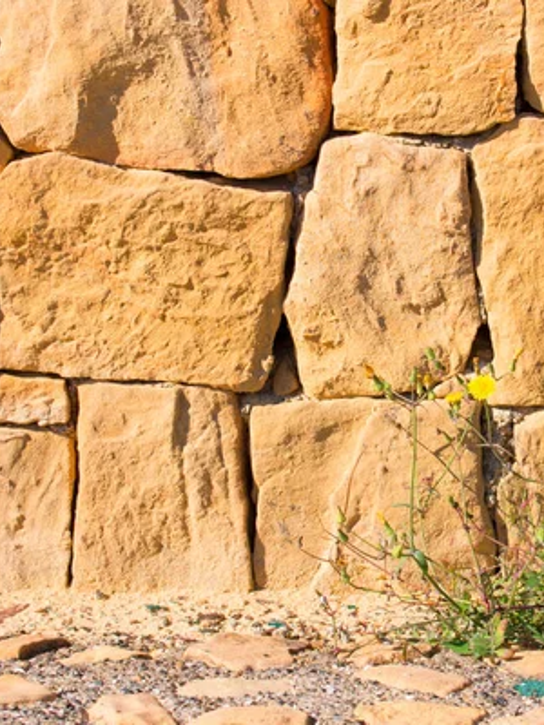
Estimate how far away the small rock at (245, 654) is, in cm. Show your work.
Edge pixels: (183, 654), (294, 654)
True span ~ 25.4 cm
Span in the image = 294 - 183 = 111 px
Focal length ~ 1390 px
Distance = focal length * true span / span in the image = 1390 * 25.4 / 111 = 318.1 cm
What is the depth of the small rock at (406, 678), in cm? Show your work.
Edge pixels: (358, 671), (466, 686)
True span ~ 23.1 cm
Span in the image = sqrt((466 - 358)**2 + (686 - 671)**2) = 109 px
Distance = focal length * true span / span in the image = 1390 * 23.1 / 109 = 294.6 cm
